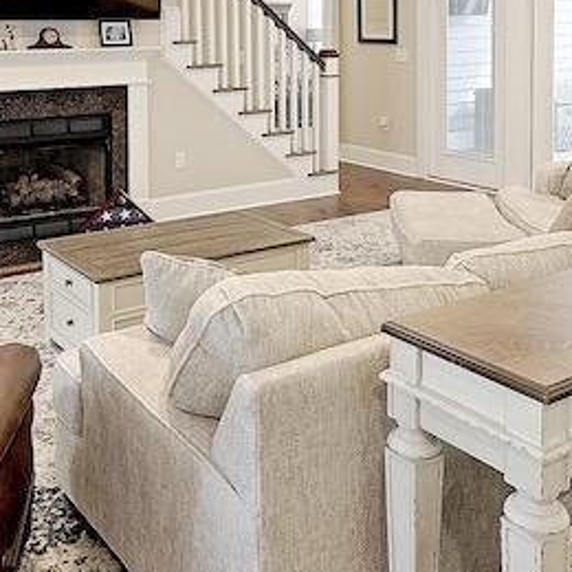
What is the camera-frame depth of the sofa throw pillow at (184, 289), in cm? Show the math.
Edges: (142, 274), (234, 274)
True span across the view ~ 23.0 cm
Span in pixels = 234 - 142 = 92 px
Focal length ~ 990 px
Distance from the camera = focal length * true span / span in pixels = 990 * 23.0 / 92 = 247.5 cm
